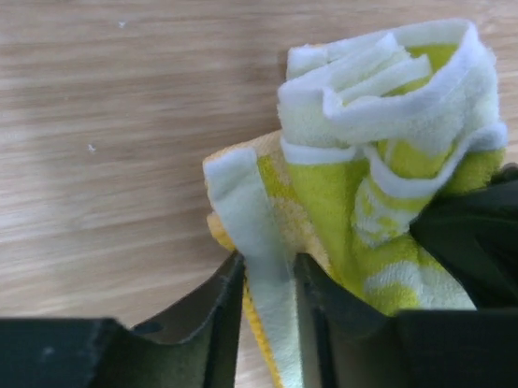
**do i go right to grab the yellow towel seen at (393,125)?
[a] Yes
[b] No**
a

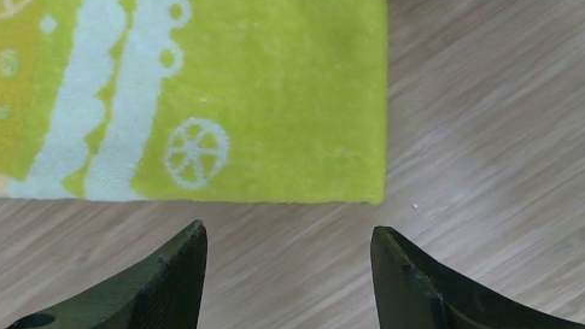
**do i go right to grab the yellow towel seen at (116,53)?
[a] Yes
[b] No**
b

